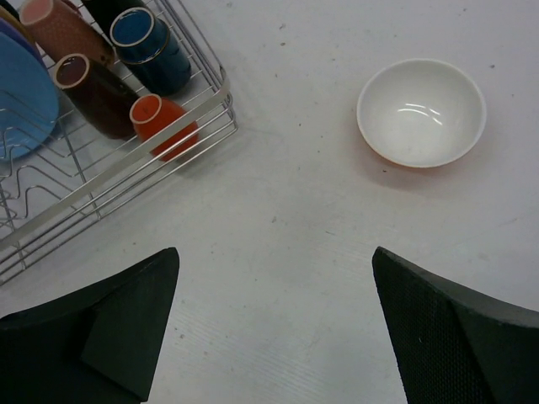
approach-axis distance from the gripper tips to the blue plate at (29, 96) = 272 mm
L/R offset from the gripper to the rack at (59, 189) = left 284 mm
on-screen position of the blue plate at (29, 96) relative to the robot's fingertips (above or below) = above
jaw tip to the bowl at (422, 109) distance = 281 mm
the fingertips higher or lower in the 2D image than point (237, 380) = higher
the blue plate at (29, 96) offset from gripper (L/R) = left 296 mm
